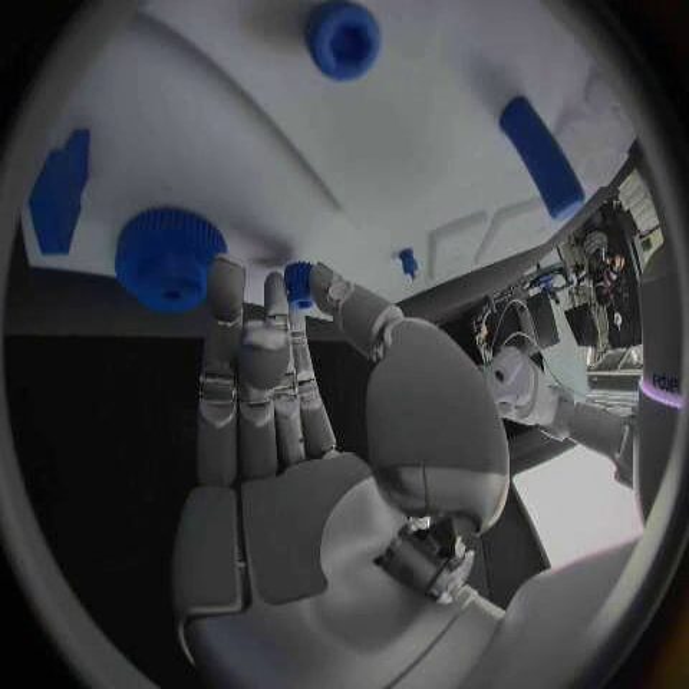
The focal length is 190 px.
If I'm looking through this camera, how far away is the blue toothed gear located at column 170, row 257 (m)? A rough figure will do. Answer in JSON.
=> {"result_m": 0.06}
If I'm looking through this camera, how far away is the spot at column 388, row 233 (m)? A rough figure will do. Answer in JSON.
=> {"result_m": 0.13}
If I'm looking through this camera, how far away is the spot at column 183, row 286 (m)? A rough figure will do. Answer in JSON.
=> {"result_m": 0.07}
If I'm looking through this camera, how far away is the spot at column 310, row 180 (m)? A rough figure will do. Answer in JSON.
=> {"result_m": 0.08}
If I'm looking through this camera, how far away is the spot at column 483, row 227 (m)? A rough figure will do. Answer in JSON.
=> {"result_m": 0.13}
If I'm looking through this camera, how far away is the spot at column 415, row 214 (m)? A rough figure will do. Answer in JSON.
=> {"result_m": 0.12}
